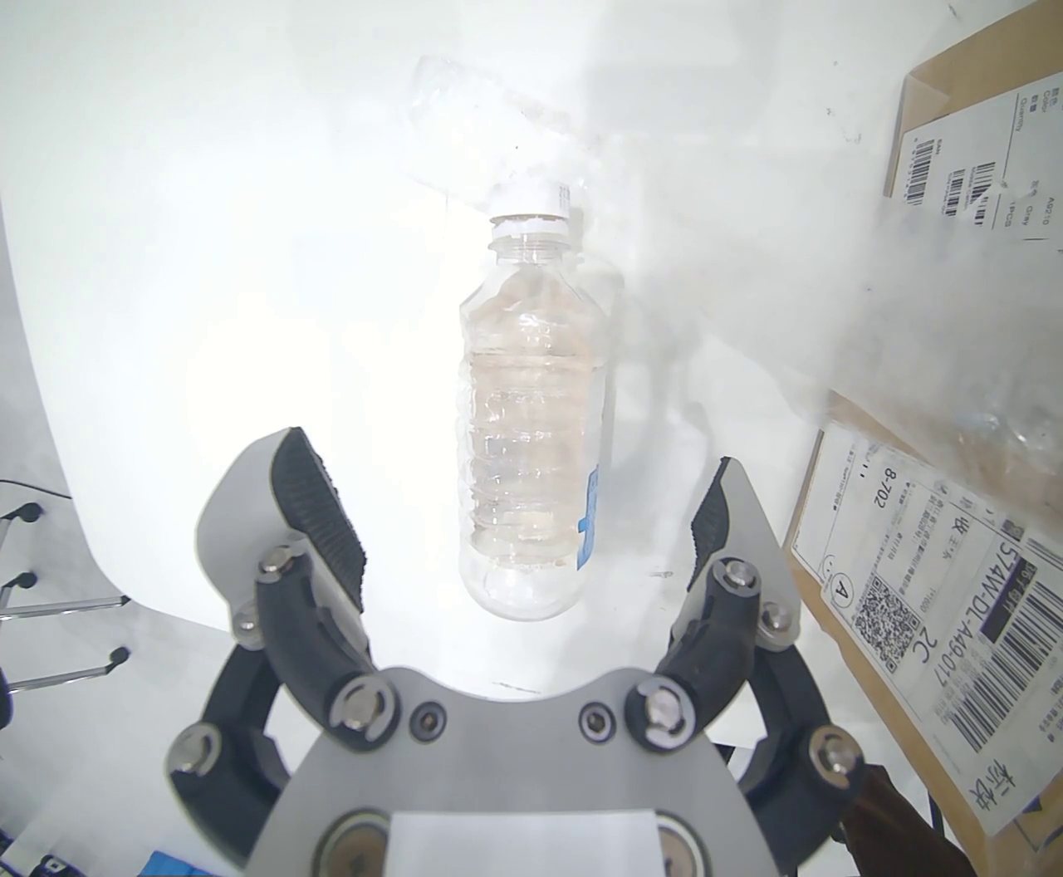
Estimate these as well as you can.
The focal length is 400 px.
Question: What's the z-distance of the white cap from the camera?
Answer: Somewhere near 129 millimetres.

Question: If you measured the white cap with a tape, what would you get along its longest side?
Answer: It's about 27 millimetres long.

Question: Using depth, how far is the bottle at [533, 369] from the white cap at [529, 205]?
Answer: They're about 54 millimetres apart.

